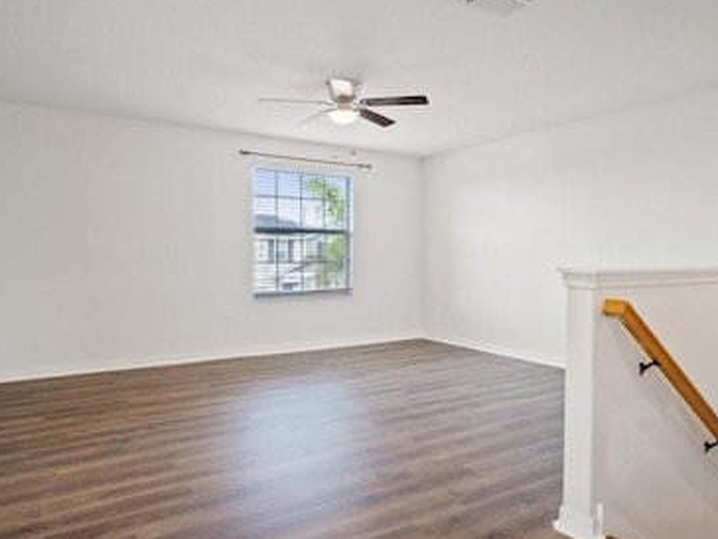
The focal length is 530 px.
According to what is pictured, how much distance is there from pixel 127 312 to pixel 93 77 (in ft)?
7.74

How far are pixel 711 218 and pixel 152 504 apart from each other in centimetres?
463

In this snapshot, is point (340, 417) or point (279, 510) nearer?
point (279, 510)

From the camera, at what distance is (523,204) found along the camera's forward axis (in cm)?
607

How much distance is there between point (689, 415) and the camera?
281 centimetres

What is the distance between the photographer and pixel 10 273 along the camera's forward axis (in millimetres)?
4951

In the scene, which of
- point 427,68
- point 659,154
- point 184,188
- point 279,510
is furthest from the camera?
point 184,188

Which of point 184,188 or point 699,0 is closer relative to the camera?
point 699,0

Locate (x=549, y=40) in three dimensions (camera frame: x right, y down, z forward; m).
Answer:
(1.23, -1.49, 3.38)

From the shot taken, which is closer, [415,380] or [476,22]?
[476,22]

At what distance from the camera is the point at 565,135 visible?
5.57 meters

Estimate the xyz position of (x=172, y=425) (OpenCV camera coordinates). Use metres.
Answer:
(-1.29, 1.07, 3.75)

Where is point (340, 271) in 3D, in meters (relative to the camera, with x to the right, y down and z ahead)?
(-0.24, 0.02, 6.96)

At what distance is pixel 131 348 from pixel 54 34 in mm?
3177

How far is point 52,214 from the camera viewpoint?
16.7 feet

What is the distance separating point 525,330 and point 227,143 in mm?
3995

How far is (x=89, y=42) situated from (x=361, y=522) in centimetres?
336

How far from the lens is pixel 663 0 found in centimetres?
284

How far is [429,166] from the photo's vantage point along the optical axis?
7.43m

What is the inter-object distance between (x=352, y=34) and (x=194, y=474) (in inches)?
108

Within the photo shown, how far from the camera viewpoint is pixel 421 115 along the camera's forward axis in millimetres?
5210

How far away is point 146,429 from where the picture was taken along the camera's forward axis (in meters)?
3.66

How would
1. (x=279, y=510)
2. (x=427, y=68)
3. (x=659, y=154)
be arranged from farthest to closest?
1. (x=659, y=154)
2. (x=427, y=68)
3. (x=279, y=510)
